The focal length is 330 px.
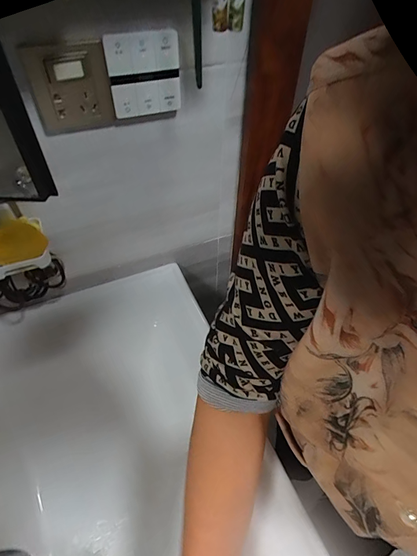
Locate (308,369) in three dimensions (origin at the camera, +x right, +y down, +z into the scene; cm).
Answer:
(7.4, 6.7, 24.5)

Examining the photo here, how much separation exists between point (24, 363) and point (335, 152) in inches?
21.06

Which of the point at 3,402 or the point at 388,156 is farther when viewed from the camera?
the point at 3,402

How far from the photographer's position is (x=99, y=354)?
578 millimetres

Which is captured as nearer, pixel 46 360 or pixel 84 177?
pixel 84 177

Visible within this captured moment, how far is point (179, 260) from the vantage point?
0.656m

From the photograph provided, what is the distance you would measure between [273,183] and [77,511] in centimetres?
57.5

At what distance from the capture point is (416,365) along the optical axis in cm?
19.6

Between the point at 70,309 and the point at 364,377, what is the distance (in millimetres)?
488

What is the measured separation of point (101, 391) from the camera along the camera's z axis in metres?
0.575

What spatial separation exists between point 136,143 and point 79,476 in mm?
520

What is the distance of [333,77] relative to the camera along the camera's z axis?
18.1 cm

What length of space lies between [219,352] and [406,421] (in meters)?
0.159

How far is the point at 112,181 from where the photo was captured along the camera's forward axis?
19.09 inches

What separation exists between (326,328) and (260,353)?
0.086m

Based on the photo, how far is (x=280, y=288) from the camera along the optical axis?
0.241 meters

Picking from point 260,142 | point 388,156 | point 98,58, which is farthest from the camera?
point 260,142

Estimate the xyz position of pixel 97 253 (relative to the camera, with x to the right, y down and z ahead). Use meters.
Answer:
(-0.185, -0.041, 0.554)

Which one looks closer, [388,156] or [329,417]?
[388,156]

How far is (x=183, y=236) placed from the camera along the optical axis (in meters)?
0.616

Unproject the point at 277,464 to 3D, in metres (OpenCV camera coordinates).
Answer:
(0.086, 0.235, 0.416)

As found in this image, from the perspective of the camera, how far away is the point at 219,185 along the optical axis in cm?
57.0

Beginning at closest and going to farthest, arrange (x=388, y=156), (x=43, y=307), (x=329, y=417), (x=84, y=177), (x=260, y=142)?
(x=388, y=156)
(x=329, y=417)
(x=84, y=177)
(x=260, y=142)
(x=43, y=307)
